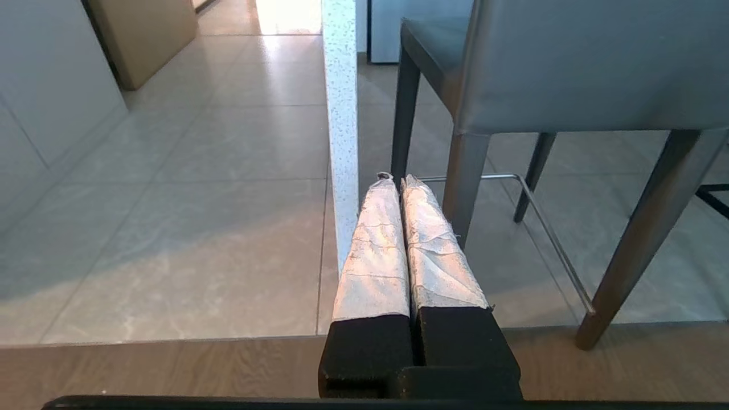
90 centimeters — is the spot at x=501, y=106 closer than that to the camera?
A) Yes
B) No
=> A) Yes
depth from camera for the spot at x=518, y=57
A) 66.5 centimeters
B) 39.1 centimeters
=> B) 39.1 centimeters
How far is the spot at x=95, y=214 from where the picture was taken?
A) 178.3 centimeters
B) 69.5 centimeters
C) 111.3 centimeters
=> C) 111.3 centimeters
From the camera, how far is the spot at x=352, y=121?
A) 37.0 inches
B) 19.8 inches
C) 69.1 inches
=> B) 19.8 inches
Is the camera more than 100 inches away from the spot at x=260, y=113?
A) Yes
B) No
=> B) No
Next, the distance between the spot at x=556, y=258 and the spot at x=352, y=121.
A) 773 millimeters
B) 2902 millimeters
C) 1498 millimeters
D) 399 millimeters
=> A) 773 millimeters
